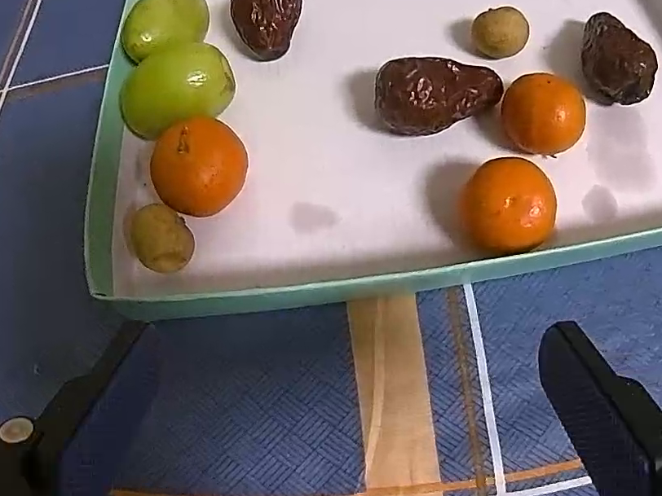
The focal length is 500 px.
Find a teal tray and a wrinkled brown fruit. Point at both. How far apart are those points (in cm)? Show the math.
Teal tray: at (433, 274), depth ≈ 15.6 cm
Wrinkled brown fruit: at (433, 96), depth ≈ 18.9 cm
Gap in the image plane ≈ 6.3 cm
Depth gap = 18.9 - 15.6 = 3.3 cm
Distance = sqrt(gap in the image plane^2 + depth gap^2) = sqrt(6.3^2 + 3.3^2) = 7.1 cm
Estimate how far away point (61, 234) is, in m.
0.203
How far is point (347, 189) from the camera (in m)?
0.202
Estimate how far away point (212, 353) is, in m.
0.176
